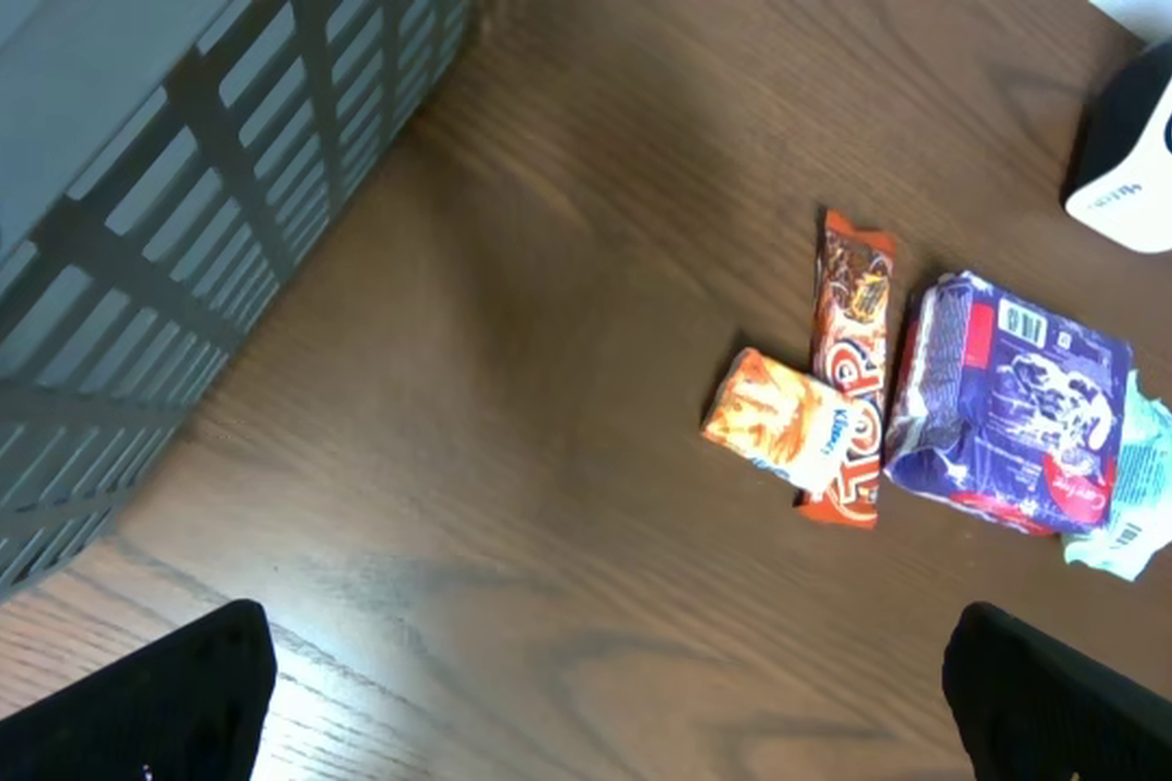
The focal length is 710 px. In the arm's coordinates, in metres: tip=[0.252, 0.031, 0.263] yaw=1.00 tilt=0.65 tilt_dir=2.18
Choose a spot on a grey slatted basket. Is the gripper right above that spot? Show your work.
Grey slatted basket: at (83, 348)
Where the gripper would land: (453, 528)
Gap right in the image ≈ -0.105 m
Gap up in the image ≈ 0.054 m
Image right, in the arm's axes = (cos(yaw), sin(yaw)) = (cos(1.00), sin(1.00)) = (0.540, 0.841)
Image up, in the arm's axes = (-sin(yaw), cos(yaw)) = (-0.841, 0.540)
Move = gap right * image right + gap up * image up = -0.105 * (0.540, 0.841) + 0.054 * (-0.841, 0.540) = (-0.102, -0.059) m
New position = tip + move = (0.252, 0.031) + (-0.102, -0.059) = (0.150, -0.028) m
Length of the move = sqrt((-0.102)^2 + (-0.059)^2) = 0.118 m
Lined up (within 0.02 m)? 0.118 >= 0.02, so no
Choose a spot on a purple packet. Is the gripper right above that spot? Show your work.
Purple packet: at (1003, 434)
Where the gripper would land: (453, 528)
Gap right in the image ≈ 0.282 m
Gap up in the image ≈ 0.051 m
Image right, in the arm's axes = (cos(yaw), sin(yaw)) = (cos(1.00), sin(1.00)) = (0.540, 0.841)
Image up, in the arm's axes = (-sin(yaw), cos(yaw)) = (-0.841, 0.540)
Move = gap right * image right + gap up * image up = 0.282 * (0.540, 0.841) + 0.051 * (-0.841, 0.540) = (0.109, 0.265) m
New position = tip + move = (0.252, 0.031) + (0.109, 0.265) = (0.361, 0.296) m
Length of the move = sqrt(0.109^2 + 0.265^2) = 0.287 m
Lined up (within 0.02 m)? 0.287 >= 0.02, so no
